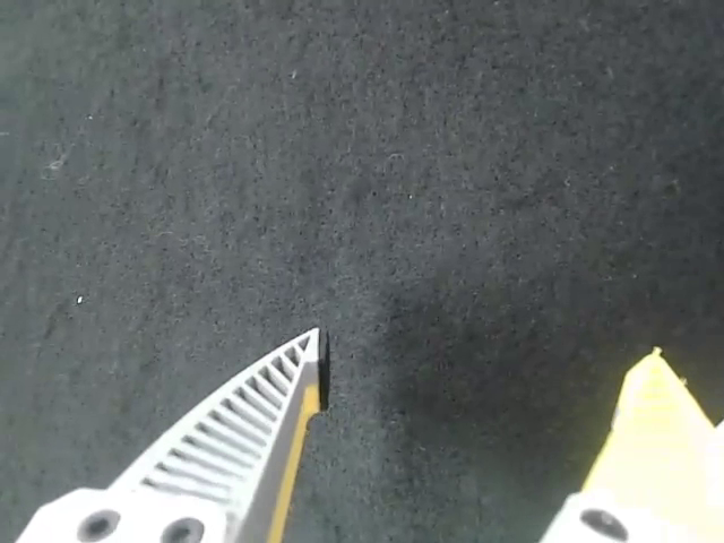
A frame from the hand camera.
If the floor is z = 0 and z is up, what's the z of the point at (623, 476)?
It's 51 millimetres up.
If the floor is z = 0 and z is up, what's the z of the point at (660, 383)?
Its height is 31 millimetres.
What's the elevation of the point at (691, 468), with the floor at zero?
Its height is 47 millimetres.
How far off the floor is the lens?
The camera is at 142 millimetres.
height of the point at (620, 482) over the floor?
Its height is 52 millimetres.
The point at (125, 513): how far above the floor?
Its height is 77 millimetres.
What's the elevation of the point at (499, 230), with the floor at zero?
It's 0 millimetres up.
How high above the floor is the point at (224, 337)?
It's 0 millimetres up.
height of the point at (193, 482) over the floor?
It's 66 millimetres up.
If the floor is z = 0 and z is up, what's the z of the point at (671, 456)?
Its height is 46 millimetres.
